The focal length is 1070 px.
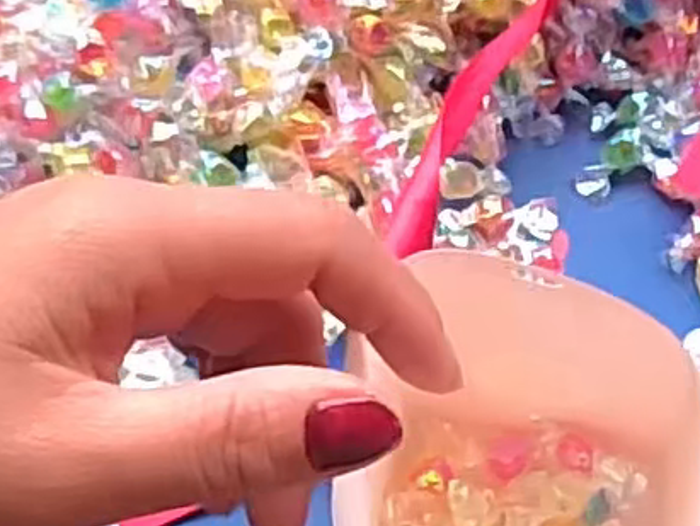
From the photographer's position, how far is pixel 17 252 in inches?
7.74

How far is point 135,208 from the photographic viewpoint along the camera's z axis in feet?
0.661

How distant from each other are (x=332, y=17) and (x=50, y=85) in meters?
0.101

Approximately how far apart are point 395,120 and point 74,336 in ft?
0.693

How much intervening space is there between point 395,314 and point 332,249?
0.065 feet

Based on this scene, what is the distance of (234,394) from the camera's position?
0.190 m

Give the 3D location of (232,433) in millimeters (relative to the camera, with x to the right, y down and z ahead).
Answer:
(-20, 30, 187)

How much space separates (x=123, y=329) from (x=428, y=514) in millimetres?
146

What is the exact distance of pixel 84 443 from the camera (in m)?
0.186

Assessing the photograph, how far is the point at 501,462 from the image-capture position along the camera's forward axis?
1.080ft

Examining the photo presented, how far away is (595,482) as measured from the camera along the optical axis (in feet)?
1.028

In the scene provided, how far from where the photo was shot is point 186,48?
1.254 feet

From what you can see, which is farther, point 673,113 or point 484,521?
point 673,113

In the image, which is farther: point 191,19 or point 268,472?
point 191,19

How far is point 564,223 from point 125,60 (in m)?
0.166

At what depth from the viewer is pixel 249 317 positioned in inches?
9.10

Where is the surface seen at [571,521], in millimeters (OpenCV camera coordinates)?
(65, 76, 312)

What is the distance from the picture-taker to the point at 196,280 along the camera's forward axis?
0.662 ft

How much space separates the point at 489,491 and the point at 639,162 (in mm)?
138

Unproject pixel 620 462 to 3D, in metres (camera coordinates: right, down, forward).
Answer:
(0.081, 0.059, 0.314)

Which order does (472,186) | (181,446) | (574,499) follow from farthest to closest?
1. (472,186)
2. (574,499)
3. (181,446)

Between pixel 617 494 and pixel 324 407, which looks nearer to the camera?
pixel 324 407

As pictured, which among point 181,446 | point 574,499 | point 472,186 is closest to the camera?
point 181,446
